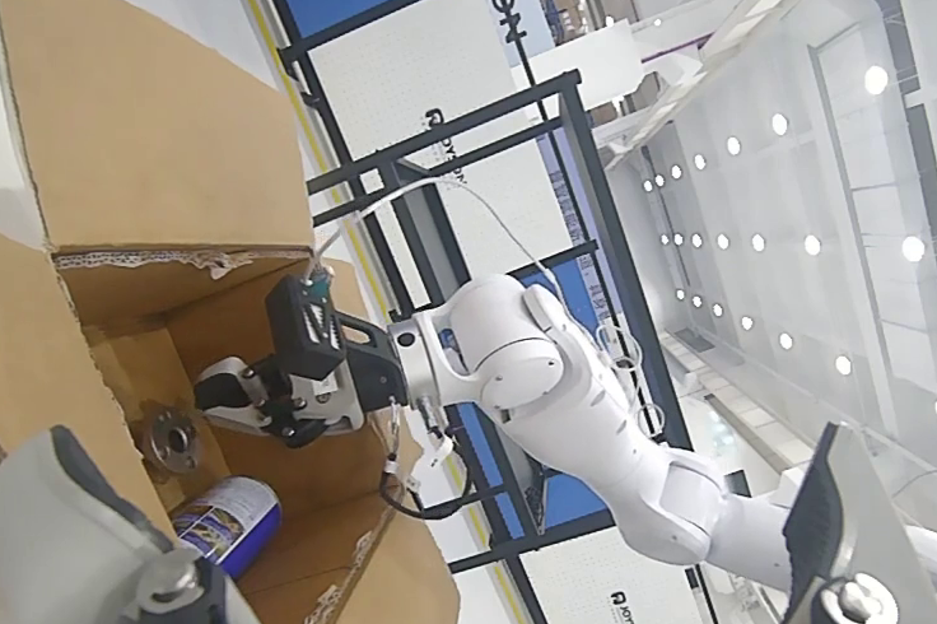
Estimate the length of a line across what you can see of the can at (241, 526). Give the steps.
True size ≈ 5.8 cm
Edges: (204, 496), (264, 545)
Apparent size = √((264 − 204)² + (545 − 496)²) = 77 px
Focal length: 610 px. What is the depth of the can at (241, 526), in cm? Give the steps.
Depth = focal length × true size ÷ apparent size = 610 × 5.8 ÷ 77 = 45.9 cm
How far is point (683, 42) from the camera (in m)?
5.229
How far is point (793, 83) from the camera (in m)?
5.247
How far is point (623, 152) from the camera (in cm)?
647.0
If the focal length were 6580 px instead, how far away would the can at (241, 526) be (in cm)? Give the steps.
Depth = focal length × true size ÷ apparent size = 6580 × 5.8 ÷ 77 = 495.6 cm
